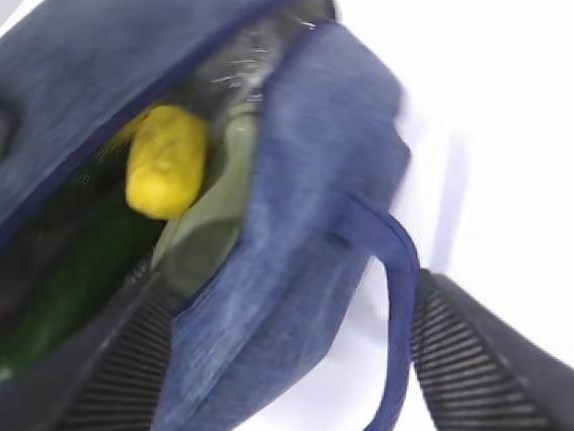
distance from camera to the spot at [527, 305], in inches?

The spot at [527, 305] sits about 11.8 in away.

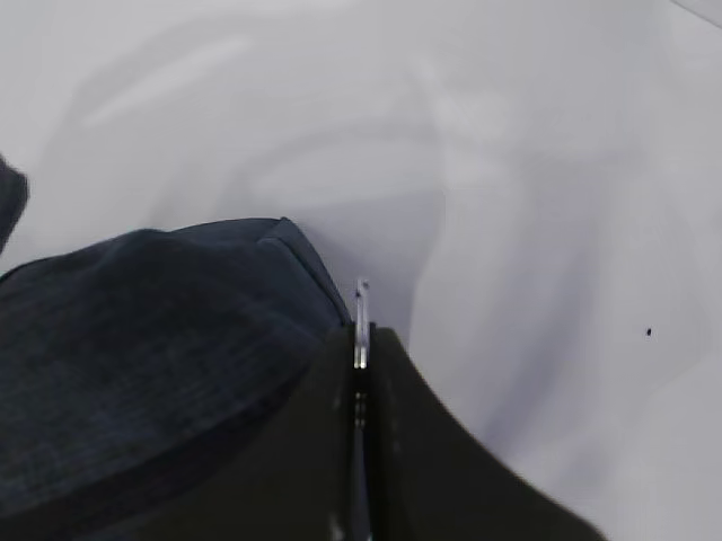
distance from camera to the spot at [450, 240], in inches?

The spot at [450, 240] sits about 11.8 in away.

